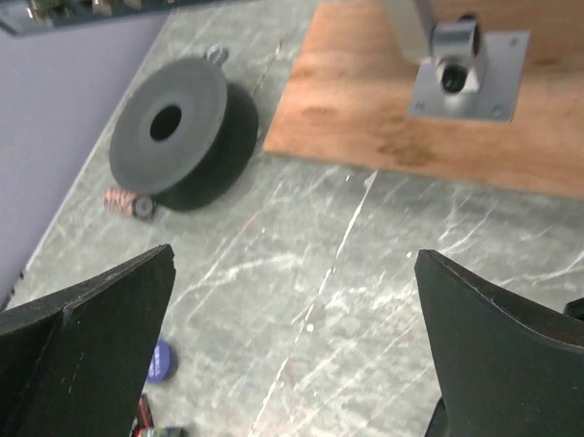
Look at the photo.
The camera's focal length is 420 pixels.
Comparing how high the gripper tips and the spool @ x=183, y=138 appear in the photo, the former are lower.
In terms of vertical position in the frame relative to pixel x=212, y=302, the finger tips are further up.
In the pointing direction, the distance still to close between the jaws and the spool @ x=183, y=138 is 31 centimeters.
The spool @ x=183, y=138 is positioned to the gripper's left.
